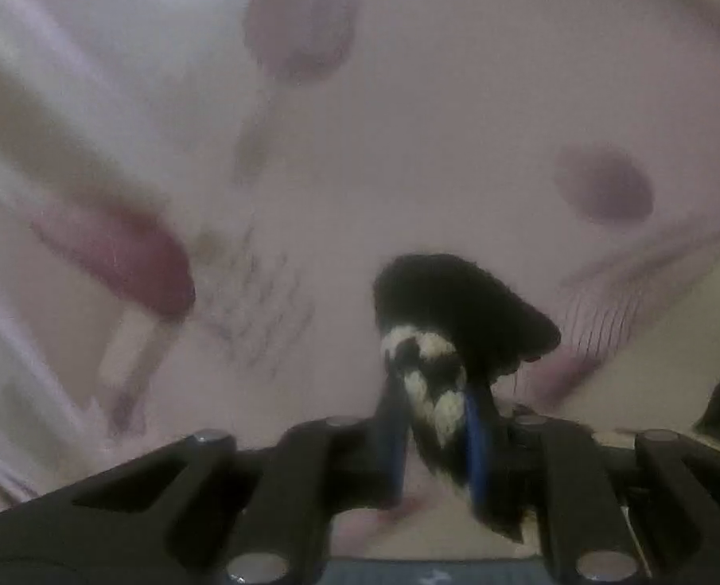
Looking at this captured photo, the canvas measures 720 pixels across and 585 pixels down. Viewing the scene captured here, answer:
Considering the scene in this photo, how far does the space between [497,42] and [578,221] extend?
4.71 inches

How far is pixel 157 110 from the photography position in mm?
350

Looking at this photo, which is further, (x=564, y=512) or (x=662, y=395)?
(x=662, y=395)

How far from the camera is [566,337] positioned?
0.383m

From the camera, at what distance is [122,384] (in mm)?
508

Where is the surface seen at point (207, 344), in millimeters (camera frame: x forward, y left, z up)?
(391, 103, -35)

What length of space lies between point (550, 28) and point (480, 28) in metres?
0.039

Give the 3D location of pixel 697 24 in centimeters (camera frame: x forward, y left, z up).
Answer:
(26.7, -18.4, 14.9)

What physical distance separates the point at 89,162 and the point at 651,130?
350mm

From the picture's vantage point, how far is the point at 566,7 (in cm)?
28.2

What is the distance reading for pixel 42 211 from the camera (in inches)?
14.15

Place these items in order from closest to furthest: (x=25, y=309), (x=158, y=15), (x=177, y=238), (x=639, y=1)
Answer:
(x=639, y=1)
(x=158, y=15)
(x=177, y=238)
(x=25, y=309)

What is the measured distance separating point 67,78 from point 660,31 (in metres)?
0.368

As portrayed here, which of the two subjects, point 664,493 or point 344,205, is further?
point 344,205

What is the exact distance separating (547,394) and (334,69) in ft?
0.856

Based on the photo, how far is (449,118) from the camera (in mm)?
327

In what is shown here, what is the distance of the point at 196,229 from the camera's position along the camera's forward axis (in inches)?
14.57

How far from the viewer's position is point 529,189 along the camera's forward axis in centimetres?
34.0

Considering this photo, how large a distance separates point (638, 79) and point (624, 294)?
0.141 m

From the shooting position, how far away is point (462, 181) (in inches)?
13.55

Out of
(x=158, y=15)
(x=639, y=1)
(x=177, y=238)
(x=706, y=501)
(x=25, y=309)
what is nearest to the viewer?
(x=706, y=501)

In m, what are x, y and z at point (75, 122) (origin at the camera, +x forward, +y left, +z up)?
(0.351, 0.191, 0.107)

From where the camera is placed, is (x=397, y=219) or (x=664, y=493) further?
(x=397, y=219)
